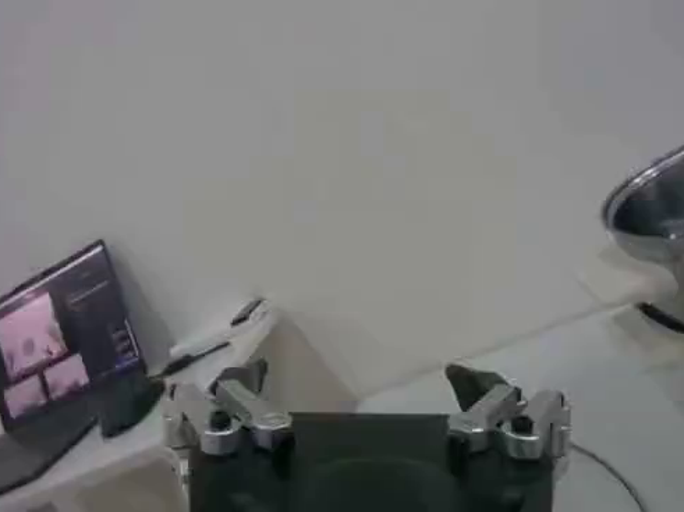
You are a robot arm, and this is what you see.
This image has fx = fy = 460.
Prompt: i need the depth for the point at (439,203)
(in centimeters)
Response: The z-distance from the camera to the point at (439,203) is 67.6 cm.

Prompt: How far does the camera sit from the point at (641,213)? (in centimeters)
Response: The camera is separated from the point at (641,213) by 41.9 cm.

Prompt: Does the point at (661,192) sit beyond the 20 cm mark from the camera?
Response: Yes

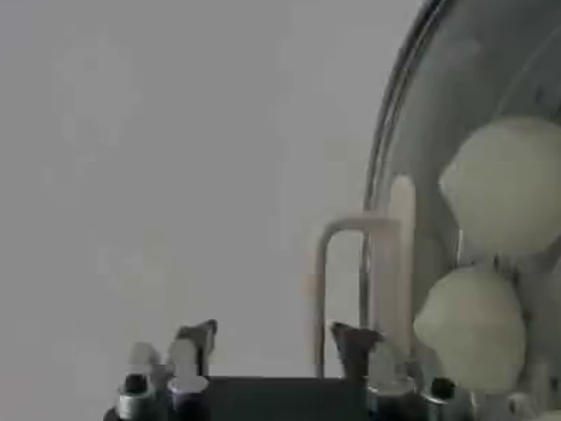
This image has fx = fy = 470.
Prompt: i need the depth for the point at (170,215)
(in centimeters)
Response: The z-distance from the camera to the point at (170,215) is 50.7 cm.

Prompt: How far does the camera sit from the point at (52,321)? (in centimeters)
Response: The camera is separated from the point at (52,321) by 50.2 cm.

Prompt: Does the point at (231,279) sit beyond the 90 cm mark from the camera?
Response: No

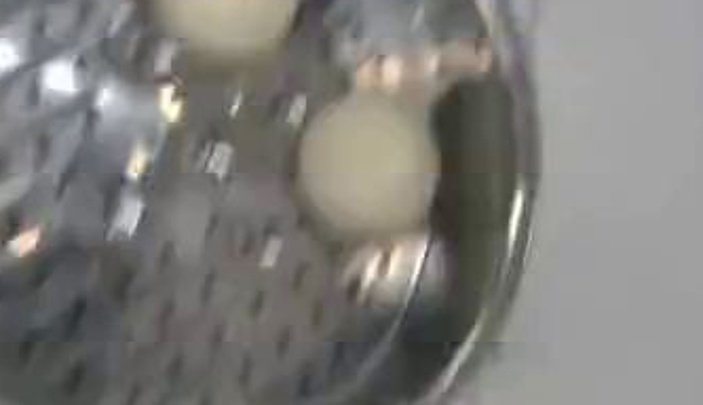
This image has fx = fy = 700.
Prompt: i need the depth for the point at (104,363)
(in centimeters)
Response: The z-distance from the camera to the point at (104,363) is 30.0 cm.

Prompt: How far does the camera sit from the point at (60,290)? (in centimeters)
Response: The camera is separated from the point at (60,290) by 29.4 cm.

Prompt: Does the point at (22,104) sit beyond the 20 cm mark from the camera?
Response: Yes

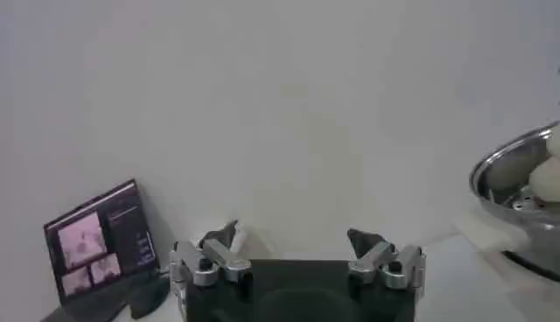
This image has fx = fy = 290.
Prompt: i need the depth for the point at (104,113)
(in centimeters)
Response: The z-distance from the camera to the point at (104,113) is 80.8 cm.

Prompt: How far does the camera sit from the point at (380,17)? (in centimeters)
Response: The camera is separated from the point at (380,17) by 59.4 cm.

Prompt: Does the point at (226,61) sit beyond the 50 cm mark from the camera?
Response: Yes

